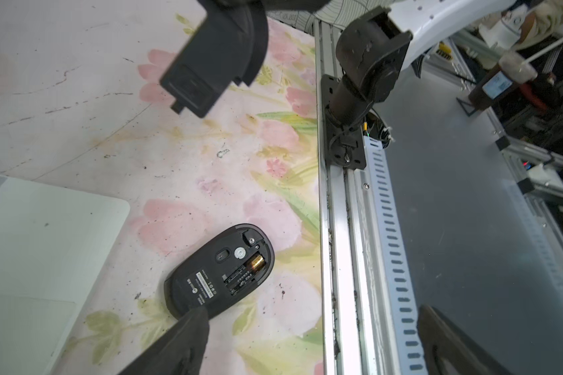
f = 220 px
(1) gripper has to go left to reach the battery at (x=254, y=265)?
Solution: yep
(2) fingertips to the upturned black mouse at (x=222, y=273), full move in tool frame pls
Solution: 0.082 m to the left / 0.064 m down / 0.089 m forward
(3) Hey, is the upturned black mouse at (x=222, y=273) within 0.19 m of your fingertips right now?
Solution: yep
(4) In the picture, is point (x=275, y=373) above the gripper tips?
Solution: nope
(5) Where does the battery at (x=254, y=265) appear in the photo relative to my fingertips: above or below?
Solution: above
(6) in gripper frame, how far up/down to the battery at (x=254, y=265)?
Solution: 0.069 m down
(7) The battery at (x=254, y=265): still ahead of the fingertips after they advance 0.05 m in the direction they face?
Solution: yep
